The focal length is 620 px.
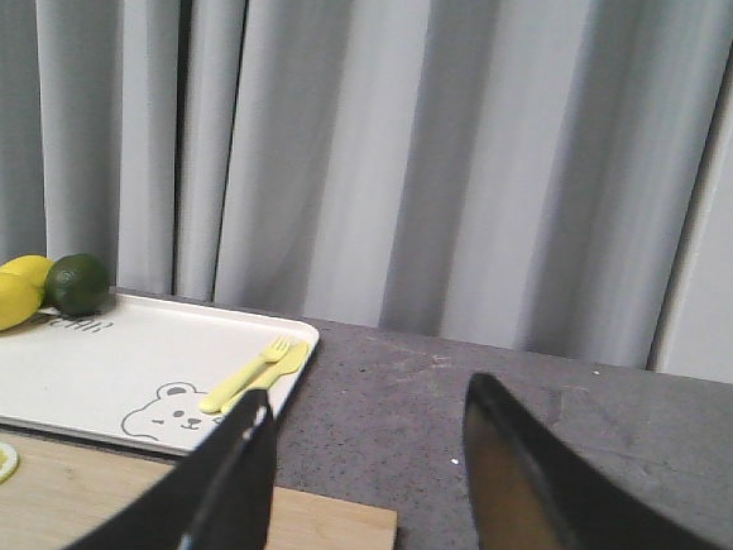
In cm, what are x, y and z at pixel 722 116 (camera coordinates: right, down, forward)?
(37.8, -16.8, 66.6)

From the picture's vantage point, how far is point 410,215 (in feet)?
2.468

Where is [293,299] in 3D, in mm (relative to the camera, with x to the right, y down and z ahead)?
(-99, 33, 847)

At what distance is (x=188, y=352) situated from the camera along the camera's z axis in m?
0.664

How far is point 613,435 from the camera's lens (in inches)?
23.80

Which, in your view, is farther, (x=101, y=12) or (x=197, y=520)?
(x=101, y=12)

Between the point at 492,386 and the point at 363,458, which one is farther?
the point at 363,458

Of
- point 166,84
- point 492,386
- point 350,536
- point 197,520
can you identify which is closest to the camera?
point 197,520

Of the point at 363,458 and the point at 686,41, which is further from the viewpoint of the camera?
the point at 686,41

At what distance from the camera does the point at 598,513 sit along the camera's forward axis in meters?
0.072

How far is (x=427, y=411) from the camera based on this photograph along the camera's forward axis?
2.006ft

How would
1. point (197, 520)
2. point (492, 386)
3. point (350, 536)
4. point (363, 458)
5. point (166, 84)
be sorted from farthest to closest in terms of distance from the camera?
point (166, 84)
point (363, 458)
point (350, 536)
point (492, 386)
point (197, 520)

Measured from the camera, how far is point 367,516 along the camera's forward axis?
43.8 cm

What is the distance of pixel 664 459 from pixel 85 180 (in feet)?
2.394

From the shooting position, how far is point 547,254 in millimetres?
742

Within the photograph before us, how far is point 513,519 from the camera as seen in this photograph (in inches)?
3.35

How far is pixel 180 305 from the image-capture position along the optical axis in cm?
75.1

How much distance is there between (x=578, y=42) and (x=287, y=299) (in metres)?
0.471

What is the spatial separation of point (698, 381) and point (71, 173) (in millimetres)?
800

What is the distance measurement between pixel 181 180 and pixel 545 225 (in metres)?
0.444

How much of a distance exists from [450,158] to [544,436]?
68.3cm

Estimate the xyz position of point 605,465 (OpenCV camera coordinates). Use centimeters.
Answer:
(21.0, 16.7, 55.5)

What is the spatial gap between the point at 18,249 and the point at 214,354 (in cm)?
38.4
